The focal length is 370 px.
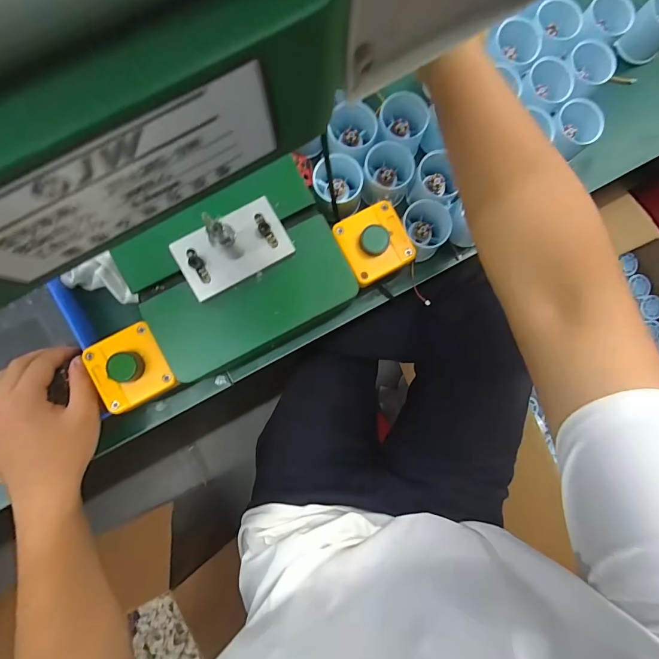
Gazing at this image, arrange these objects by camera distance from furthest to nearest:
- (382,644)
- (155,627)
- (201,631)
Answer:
1. (155,627)
2. (201,631)
3. (382,644)

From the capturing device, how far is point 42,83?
0.069 m

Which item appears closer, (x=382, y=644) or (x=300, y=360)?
(x=382, y=644)

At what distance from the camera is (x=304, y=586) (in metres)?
0.412

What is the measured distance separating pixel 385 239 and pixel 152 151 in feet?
0.968

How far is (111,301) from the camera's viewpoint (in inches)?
16.30

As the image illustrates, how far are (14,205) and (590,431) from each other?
0.880 ft

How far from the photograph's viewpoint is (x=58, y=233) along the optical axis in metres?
0.091

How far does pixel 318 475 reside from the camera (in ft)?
1.885

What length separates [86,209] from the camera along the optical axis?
0.088 metres

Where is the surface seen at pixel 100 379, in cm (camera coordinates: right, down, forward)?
(-20.9, 4.6, 35.2)

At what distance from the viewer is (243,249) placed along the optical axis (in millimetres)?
347

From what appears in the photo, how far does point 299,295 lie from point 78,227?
25.9cm

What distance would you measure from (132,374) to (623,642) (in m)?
0.381

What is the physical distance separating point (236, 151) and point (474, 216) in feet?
0.831

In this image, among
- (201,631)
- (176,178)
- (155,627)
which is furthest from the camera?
(155,627)

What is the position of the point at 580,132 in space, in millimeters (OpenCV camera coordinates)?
(290, -226, 406)

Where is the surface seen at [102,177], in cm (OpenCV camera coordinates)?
(-4.8, -3.2, 8.1)

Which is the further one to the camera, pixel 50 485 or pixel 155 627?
pixel 155 627

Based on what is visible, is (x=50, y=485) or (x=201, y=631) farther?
(x=201, y=631)

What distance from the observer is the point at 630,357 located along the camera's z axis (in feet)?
0.733

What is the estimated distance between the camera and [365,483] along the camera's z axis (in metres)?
0.525

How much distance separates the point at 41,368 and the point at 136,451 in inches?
33.37
